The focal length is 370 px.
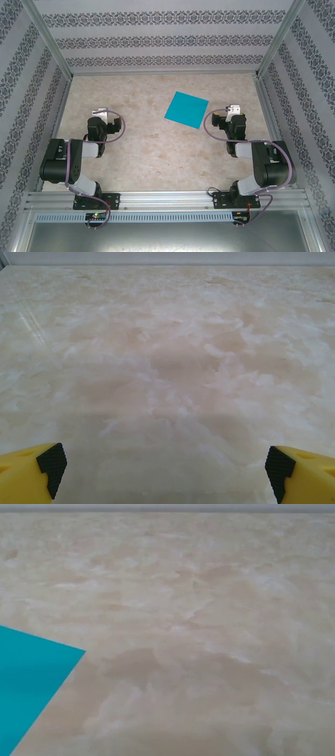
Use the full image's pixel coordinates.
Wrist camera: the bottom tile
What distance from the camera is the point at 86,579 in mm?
317

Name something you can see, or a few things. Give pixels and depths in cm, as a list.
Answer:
- beige marbled tabletop [245, 665]: 24.8 cm

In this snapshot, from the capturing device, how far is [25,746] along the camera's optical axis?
200mm

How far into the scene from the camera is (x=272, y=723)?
21.4cm

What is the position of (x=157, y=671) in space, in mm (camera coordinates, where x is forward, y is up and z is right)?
(242, -27, -7)

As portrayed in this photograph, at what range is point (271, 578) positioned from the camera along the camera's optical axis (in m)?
0.325

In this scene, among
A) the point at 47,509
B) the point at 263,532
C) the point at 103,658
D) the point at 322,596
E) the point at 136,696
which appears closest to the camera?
the point at 136,696

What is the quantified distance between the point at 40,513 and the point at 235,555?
8.34 inches

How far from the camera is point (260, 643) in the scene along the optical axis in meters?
0.263

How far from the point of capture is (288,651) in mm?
258

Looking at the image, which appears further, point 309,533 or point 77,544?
point 309,533

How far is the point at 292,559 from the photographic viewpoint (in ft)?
1.140

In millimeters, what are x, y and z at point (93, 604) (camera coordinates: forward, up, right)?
(293, 20, -57)

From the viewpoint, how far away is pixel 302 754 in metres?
0.199

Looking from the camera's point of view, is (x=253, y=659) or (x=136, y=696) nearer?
(x=136, y=696)

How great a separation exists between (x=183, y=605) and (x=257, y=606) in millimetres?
58

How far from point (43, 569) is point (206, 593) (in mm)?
142

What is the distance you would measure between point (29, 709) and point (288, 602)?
0.208 meters
